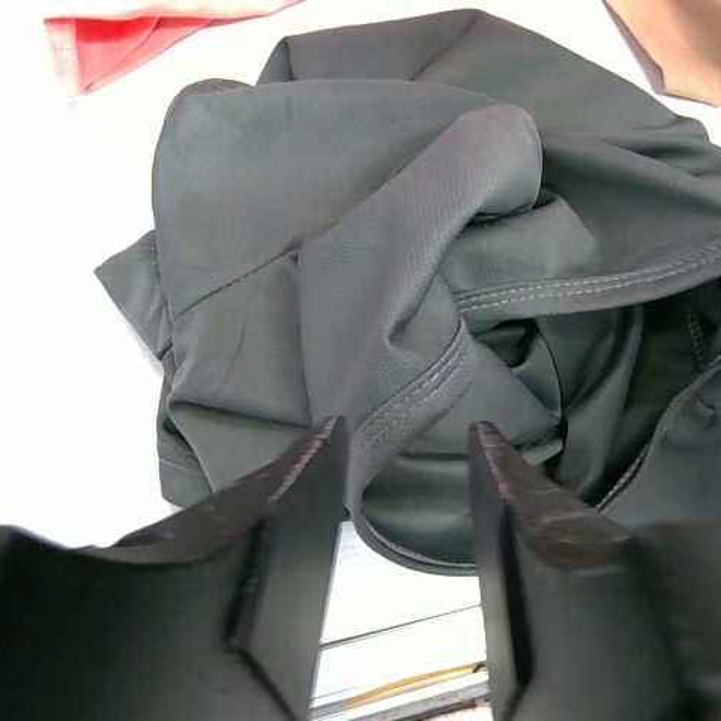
### does the grey cloth at (440, 229) fall within 0.1 m of gripper tips
Return a boolean.
true

### Report fingertip-to-fabric at (102, 38) range. Answer in a sentence.
That's about 0.221 m.

